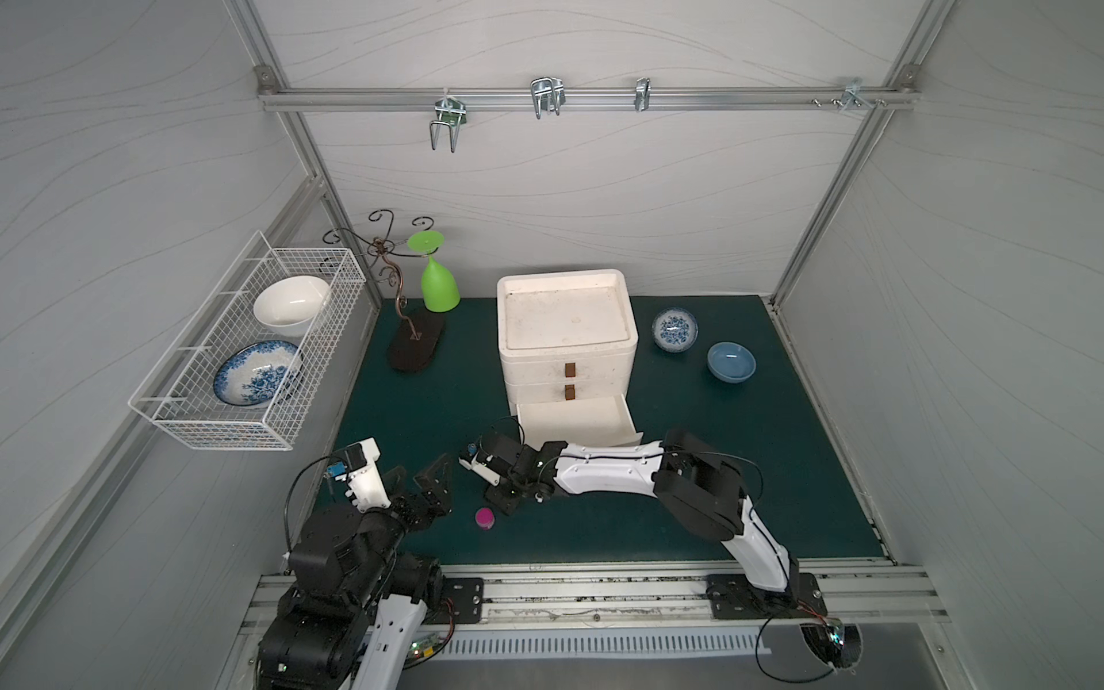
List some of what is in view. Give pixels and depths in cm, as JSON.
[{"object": "pink paint can", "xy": [485, 517], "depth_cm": 81.9}, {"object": "dark metal glass rack", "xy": [409, 350], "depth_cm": 110.1}, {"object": "green upturned wine glass", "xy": [439, 292], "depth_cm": 94.5}, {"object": "aluminium base rail", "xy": [609, 595], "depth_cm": 76.3}, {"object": "small blue patterned bowl", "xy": [675, 330], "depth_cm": 114.0}, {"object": "plain blue bowl", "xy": [733, 362], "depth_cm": 107.6}]
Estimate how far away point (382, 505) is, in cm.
53.4
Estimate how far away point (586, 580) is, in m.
0.781
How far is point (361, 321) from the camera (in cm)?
120.2
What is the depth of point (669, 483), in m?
0.505
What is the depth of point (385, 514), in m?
0.536
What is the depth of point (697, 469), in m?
0.576
